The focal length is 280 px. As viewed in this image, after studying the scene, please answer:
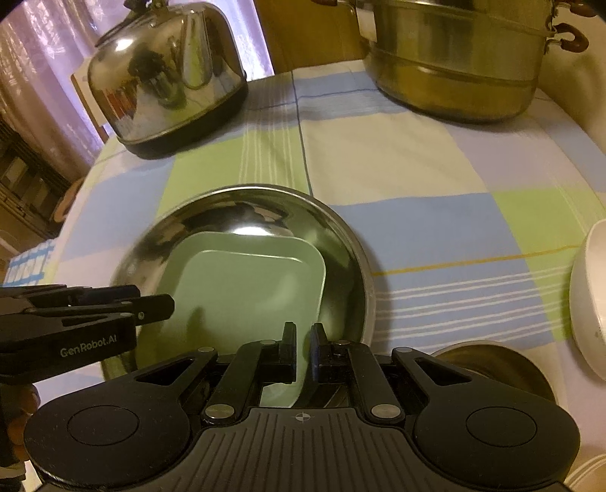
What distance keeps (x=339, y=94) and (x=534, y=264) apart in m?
0.322

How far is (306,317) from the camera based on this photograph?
0.189m

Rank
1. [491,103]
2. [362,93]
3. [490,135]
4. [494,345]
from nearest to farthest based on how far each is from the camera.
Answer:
[494,345]
[491,103]
[490,135]
[362,93]

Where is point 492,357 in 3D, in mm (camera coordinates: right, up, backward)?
(100, -49, -117)

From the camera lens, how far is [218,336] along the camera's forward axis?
0.198 meters

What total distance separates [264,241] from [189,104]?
22.7 centimetres

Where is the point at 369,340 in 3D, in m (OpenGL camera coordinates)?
(0.039, -0.044, -0.152)

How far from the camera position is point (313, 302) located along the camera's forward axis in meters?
0.192

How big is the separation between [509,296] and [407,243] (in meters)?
0.092

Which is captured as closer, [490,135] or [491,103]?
[491,103]

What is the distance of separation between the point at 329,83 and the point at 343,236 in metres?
0.311

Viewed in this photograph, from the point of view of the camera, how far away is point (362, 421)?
5.4 centimetres

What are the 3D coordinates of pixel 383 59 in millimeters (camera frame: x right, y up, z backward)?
(98, 239, -260)

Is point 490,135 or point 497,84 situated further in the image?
point 490,135

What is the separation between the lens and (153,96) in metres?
0.273

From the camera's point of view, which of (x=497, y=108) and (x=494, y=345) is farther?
(x=497, y=108)

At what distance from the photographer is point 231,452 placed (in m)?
0.044

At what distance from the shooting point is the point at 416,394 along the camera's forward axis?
66 mm

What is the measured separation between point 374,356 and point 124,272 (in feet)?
0.706

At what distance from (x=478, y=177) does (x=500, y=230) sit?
65 mm

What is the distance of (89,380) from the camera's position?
19.6 cm

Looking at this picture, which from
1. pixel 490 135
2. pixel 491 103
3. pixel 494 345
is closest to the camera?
pixel 494 345

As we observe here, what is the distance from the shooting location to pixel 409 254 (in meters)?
0.203
